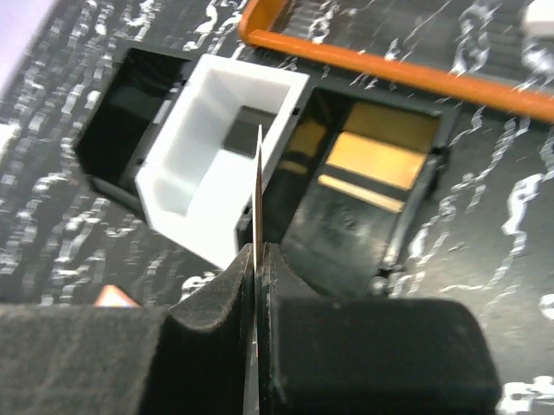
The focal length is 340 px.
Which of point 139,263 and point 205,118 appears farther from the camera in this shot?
point 139,263

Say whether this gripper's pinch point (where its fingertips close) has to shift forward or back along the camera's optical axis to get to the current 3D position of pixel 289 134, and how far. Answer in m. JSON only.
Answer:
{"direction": "forward", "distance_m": 0.123}

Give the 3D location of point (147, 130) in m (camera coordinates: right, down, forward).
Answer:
(-0.168, -0.103, 0.438)

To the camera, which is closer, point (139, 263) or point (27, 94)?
point (139, 263)

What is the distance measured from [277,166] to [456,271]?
0.167 meters

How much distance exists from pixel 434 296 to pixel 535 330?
6.9 cm

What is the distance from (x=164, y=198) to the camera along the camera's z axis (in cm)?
34.6

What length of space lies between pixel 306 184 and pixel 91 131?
25.6cm

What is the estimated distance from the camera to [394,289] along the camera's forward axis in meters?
0.284

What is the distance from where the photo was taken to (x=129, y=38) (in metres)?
0.517

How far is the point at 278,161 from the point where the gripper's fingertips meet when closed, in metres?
0.134

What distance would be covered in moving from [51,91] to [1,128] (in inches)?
4.77

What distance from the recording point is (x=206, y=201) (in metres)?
0.377

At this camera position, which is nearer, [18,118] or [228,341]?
[228,341]

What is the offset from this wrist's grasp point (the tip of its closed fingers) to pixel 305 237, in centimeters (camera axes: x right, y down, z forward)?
(3.4, 0.8, 17.3)

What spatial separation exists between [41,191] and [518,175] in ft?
1.927

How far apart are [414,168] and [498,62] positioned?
0.123m

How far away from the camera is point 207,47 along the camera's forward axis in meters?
0.447

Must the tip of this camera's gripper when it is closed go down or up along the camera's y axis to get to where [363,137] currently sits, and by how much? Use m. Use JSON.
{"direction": "up", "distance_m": 0.087}

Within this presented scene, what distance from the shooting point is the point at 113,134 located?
0.408 m

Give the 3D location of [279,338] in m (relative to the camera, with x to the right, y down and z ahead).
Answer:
(0.000, 0.015, 0.040)

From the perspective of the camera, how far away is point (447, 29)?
0.328 metres

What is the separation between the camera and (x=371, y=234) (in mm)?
300

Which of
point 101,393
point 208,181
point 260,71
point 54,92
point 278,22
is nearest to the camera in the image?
point 101,393

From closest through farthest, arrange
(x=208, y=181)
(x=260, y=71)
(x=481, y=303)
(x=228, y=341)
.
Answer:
(x=228, y=341), (x=481, y=303), (x=260, y=71), (x=208, y=181)

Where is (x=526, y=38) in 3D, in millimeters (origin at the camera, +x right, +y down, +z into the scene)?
(220, -152, 298)

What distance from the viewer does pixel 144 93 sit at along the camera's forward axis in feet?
1.376
